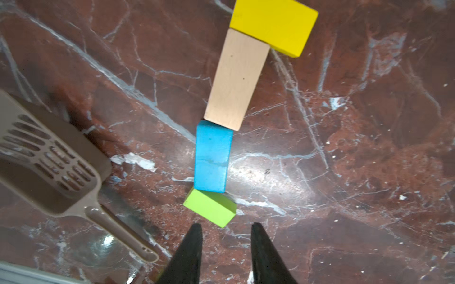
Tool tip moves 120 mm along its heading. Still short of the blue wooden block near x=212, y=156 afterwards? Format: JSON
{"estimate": false}
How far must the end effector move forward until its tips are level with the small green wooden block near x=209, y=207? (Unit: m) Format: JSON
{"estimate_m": 0.052}
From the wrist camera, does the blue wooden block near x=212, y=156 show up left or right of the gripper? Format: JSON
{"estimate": "left"}
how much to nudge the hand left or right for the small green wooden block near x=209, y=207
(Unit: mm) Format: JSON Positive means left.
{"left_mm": 17}
